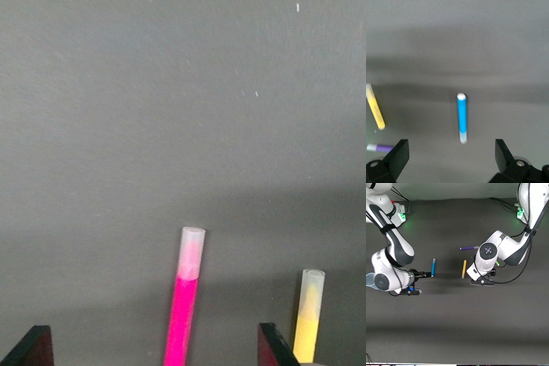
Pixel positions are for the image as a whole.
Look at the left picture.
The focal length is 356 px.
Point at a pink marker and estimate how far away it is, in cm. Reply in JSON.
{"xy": [184, 325], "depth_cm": 26.5}
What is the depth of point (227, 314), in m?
0.27
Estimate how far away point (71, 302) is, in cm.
27.0
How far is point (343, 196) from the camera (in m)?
0.25
